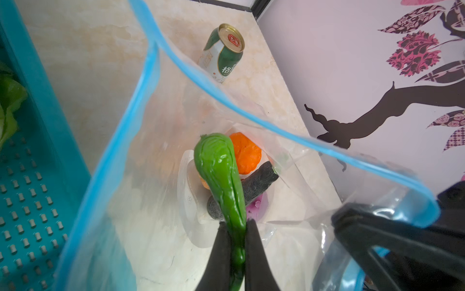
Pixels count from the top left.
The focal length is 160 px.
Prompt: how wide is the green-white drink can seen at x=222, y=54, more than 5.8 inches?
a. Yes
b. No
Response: b.

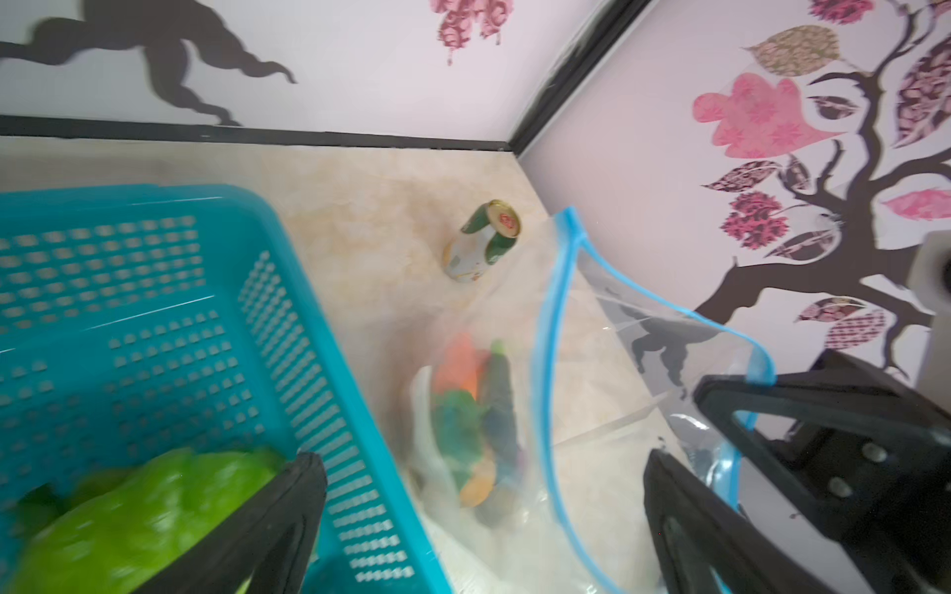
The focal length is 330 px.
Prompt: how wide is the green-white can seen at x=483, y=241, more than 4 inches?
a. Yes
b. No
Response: b.

